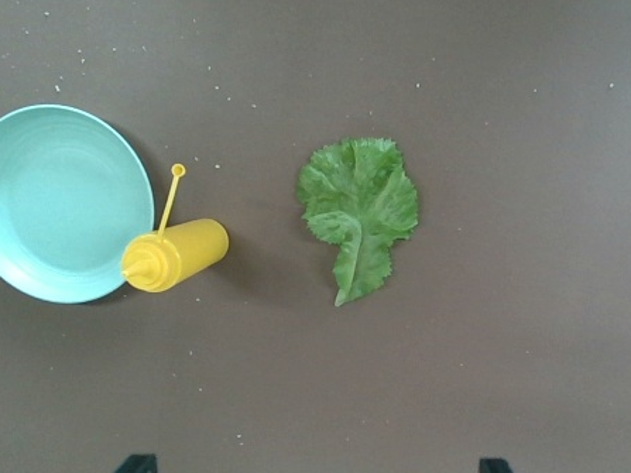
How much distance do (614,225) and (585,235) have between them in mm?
31

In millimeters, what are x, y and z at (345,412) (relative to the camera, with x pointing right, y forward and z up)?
(32, 584, -193)

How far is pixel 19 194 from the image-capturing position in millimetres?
594

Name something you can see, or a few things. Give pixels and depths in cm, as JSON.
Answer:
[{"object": "mint-green plate", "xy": [45, 198], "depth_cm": 59.1}, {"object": "yellow squeeze bottle", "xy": [179, 257], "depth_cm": 44.4}, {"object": "crinkled green lettuce leaf", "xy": [357, 212], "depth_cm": 54.6}]

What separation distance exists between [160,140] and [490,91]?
13.10 inches

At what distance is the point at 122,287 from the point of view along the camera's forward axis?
60.0 centimetres

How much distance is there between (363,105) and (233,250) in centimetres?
19.9

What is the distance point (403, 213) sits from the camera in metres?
0.542

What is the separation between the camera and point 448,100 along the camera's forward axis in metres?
0.534

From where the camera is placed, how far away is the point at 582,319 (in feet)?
1.771

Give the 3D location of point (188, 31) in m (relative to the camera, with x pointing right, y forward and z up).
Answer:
(-0.123, 0.558, 0.199)

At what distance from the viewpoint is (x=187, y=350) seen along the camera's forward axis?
59.9 cm

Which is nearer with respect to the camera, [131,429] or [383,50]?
[383,50]

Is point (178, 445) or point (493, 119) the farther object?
point (178, 445)

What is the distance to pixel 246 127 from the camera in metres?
0.562

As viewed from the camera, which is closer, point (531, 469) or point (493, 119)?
point (493, 119)

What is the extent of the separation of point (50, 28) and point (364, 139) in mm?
331

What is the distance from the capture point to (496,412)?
22.15 inches
